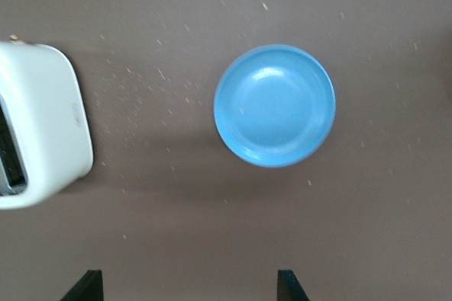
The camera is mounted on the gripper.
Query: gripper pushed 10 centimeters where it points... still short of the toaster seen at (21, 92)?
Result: yes
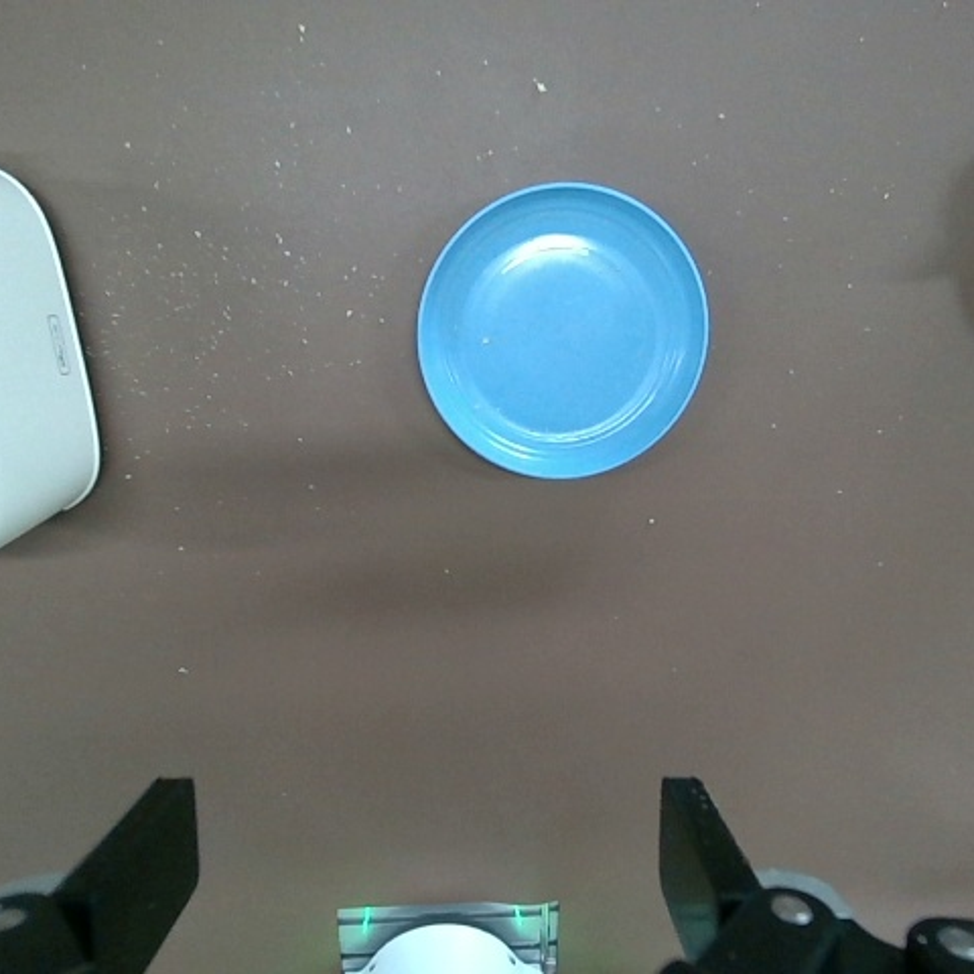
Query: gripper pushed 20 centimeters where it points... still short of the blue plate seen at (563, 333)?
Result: yes
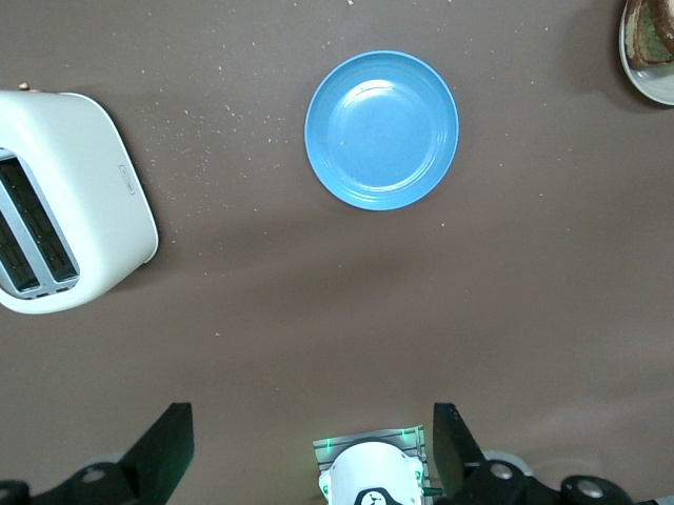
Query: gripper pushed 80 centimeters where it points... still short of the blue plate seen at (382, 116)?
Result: no
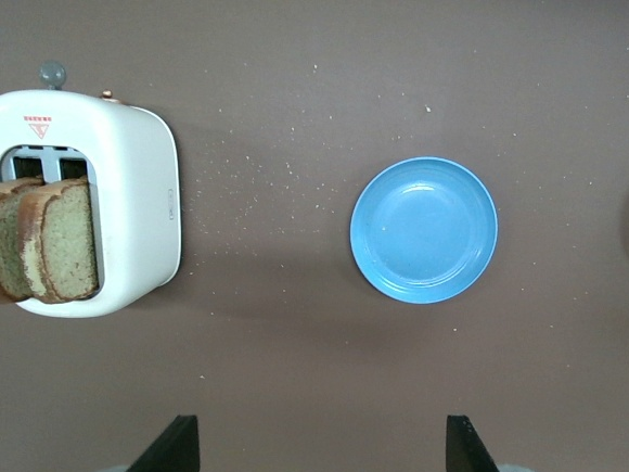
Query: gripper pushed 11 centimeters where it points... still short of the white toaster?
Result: yes
